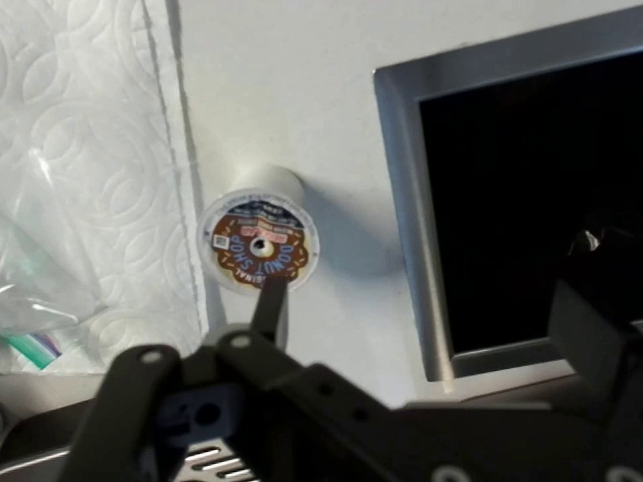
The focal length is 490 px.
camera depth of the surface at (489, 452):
8.4 cm
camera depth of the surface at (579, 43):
20.0 cm
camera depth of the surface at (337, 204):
23.8 cm
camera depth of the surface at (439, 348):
28.4 cm
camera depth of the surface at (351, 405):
8.7 cm
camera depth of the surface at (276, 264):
20.1 cm
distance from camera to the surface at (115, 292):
25.6 cm
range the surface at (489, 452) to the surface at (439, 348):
20.6 cm
